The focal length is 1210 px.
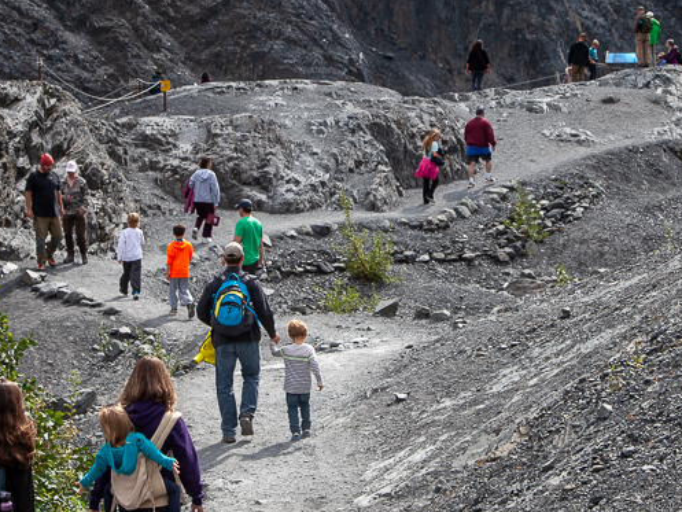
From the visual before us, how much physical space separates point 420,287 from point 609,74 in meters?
16.9

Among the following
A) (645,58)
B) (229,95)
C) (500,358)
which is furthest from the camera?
(645,58)

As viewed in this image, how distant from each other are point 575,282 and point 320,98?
445 inches

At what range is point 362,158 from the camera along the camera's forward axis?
25.2 m

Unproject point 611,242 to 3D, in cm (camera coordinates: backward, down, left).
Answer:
(-2276, -29, -498)

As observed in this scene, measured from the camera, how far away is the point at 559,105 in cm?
3104

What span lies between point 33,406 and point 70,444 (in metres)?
1.45

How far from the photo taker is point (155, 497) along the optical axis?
655 cm

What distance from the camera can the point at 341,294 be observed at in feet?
60.1

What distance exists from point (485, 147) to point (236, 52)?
49.3 ft

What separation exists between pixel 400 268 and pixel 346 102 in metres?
7.53

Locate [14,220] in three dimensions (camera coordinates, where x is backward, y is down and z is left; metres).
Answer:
(-20.52, -0.61, 5.61)

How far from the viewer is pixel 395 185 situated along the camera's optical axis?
2531 centimetres

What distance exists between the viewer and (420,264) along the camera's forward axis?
2110 centimetres

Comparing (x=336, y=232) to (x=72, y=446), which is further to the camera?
(x=336, y=232)

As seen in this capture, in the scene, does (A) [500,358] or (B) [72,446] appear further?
(A) [500,358]

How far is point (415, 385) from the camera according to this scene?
12580 millimetres

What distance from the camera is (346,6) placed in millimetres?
41720

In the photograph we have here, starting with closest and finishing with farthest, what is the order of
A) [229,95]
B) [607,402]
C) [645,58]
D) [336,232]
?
1. [607,402]
2. [336,232]
3. [229,95]
4. [645,58]

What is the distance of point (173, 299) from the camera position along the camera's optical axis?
643 inches

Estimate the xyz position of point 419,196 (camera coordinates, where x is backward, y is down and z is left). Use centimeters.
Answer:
(-2572, -127, -164)

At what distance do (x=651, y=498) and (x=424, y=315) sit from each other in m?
10.6

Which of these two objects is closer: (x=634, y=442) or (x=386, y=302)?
(x=634, y=442)
